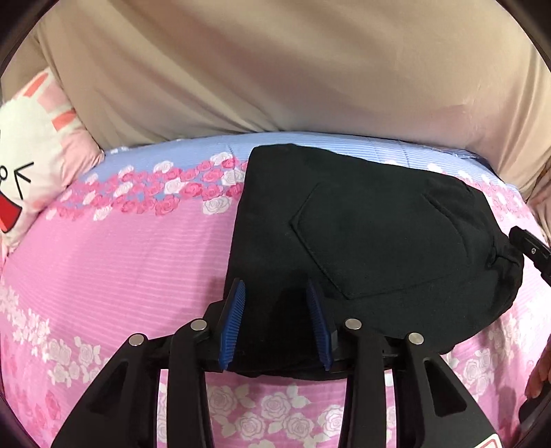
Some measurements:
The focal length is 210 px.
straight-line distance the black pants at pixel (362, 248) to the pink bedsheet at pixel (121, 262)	243 mm.
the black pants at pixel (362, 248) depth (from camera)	156 mm.
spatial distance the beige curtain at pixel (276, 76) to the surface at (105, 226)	317 mm.
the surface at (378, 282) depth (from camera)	139 mm.
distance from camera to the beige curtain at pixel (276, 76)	242 mm.
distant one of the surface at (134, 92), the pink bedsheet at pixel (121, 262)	The surface at (134, 92).
